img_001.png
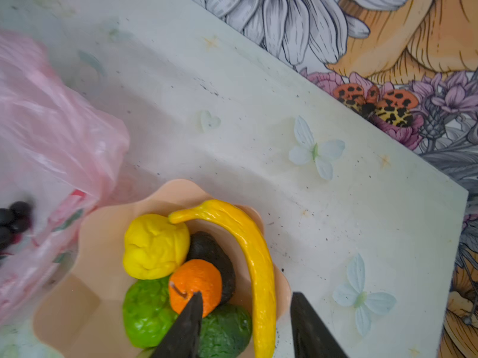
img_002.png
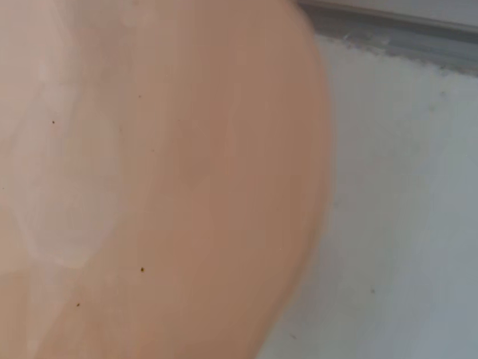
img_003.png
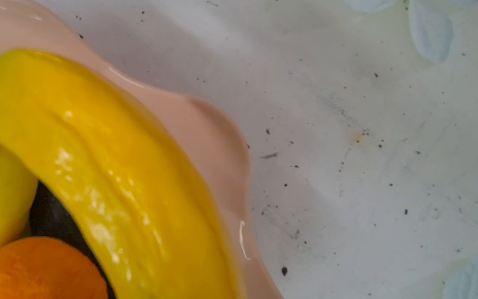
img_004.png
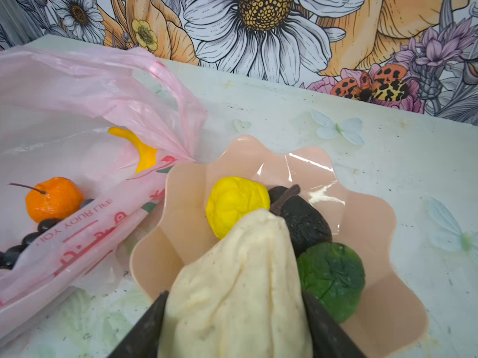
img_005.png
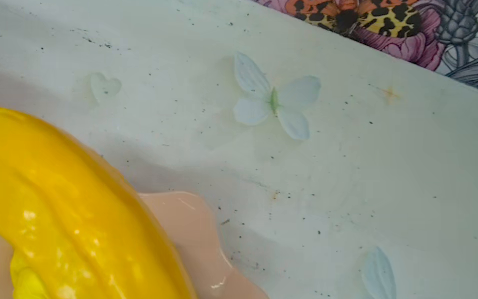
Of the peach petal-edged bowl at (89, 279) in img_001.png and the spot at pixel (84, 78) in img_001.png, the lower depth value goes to the peach petal-edged bowl at (89, 279) in img_001.png.
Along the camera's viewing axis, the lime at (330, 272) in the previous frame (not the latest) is 0.165 m out.
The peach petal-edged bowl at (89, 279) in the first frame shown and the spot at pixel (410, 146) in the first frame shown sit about 0.582 m from each other.
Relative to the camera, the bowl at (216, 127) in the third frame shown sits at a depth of 0.136 m.
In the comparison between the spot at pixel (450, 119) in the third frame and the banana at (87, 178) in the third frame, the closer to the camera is the banana at (87, 178) in the third frame.
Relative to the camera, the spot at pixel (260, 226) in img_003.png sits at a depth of 0.212 m.
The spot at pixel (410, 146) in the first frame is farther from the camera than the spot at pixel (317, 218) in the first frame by 0.084 m.
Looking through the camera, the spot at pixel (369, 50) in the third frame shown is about 0.228 m away.
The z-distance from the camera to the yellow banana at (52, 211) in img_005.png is 0.061 m.
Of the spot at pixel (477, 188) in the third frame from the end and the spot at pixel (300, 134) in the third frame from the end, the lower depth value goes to the spot at pixel (300, 134) in the third frame from the end.
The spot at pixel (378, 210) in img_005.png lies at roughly 0.399 m from the camera.
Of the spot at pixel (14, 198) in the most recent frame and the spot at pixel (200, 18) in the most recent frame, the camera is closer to the spot at pixel (14, 198) in the most recent frame.
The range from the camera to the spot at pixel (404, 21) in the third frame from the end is 0.234 m.
